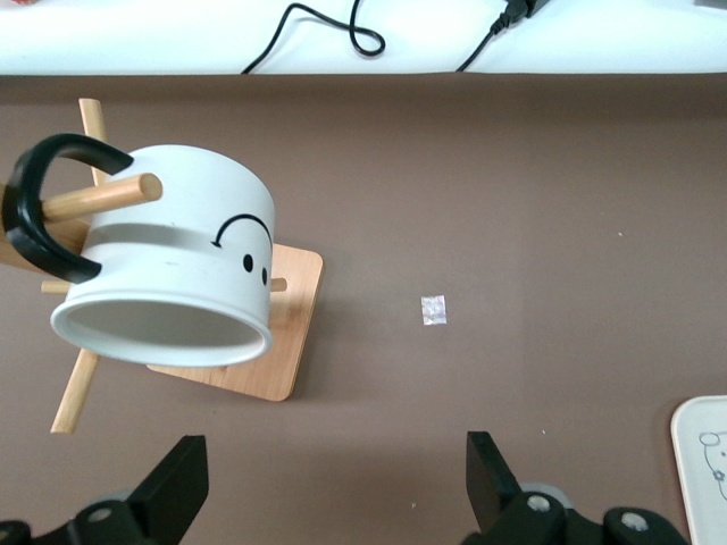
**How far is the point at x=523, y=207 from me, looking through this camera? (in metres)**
The camera is 0.479 m from the point at x=523, y=207.

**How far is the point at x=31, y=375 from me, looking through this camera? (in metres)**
The camera is 0.469 m from the point at x=31, y=375.

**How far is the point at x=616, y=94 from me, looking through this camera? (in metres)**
The camera is 0.502 m from the point at x=616, y=94.

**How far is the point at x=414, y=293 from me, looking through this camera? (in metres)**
The camera is 0.466 m from the point at x=414, y=293.

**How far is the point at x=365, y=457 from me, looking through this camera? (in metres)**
The camera is 0.434 m from the point at x=365, y=457.

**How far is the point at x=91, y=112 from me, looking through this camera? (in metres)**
The camera is 0.236 m from the point at x=91, y=112.

